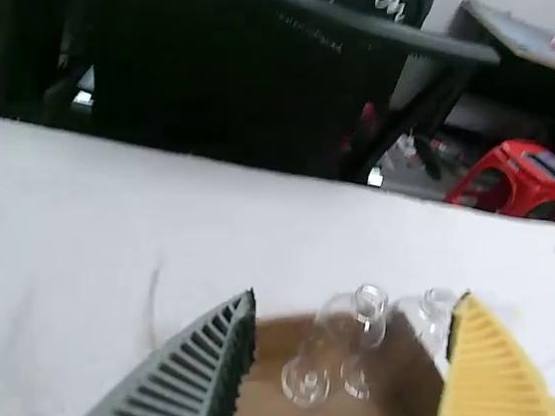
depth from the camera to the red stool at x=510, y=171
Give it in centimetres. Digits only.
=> 137.3
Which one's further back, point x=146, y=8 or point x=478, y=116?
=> point x=478, y=116
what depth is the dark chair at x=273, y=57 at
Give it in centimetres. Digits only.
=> 52.3
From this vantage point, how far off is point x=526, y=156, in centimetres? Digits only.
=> 140.2
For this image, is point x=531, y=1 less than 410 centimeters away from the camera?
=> yep
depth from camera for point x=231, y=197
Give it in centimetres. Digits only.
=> 43.1
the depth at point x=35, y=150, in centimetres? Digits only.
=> 40.4
